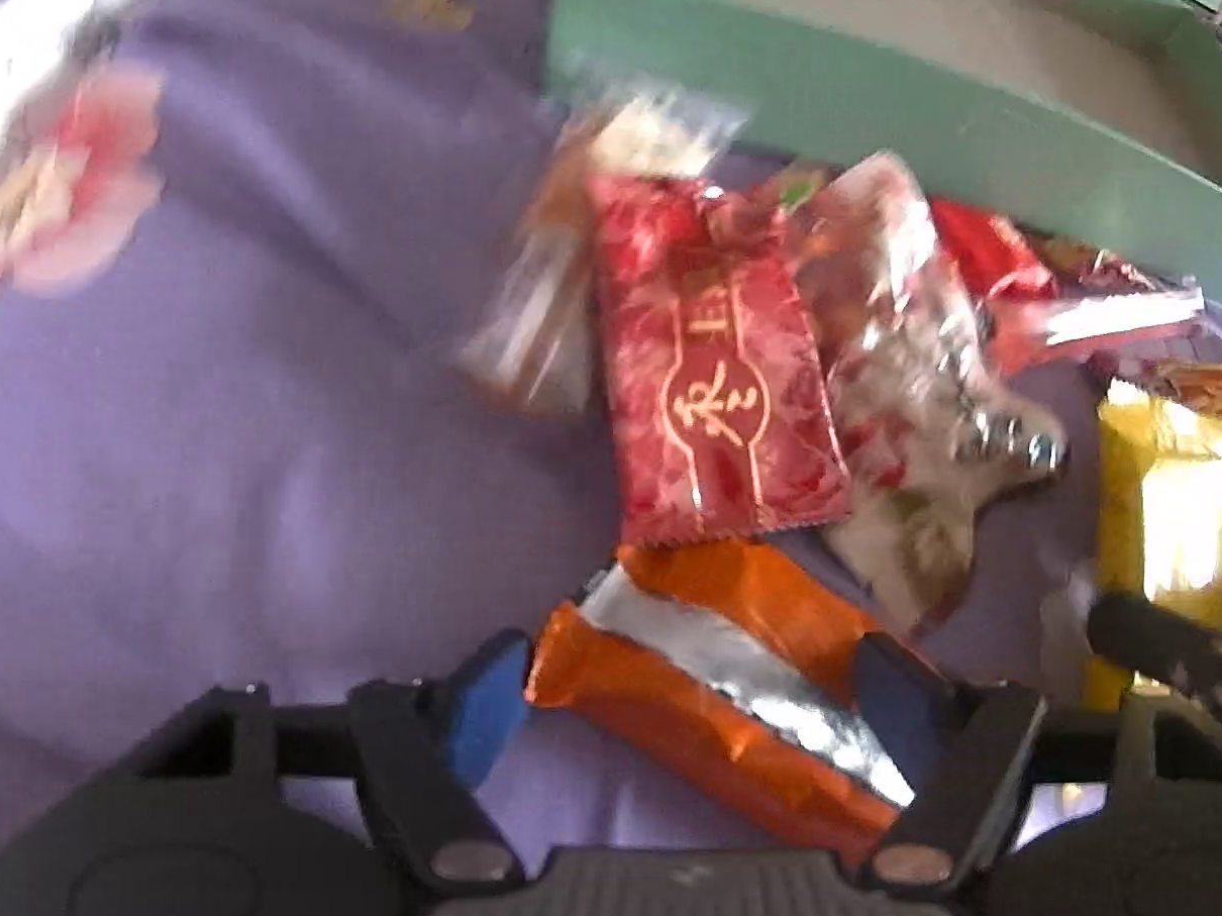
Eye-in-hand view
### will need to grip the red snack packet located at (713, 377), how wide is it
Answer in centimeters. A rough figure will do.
about 5 cm

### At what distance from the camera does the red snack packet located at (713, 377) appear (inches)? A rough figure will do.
about 7 in

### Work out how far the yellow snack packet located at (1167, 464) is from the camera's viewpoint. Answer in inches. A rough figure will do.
about 7 in

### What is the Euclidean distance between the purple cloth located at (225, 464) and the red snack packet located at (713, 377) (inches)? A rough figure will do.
about 5 in

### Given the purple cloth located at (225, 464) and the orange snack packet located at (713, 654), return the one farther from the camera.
the purple cloth

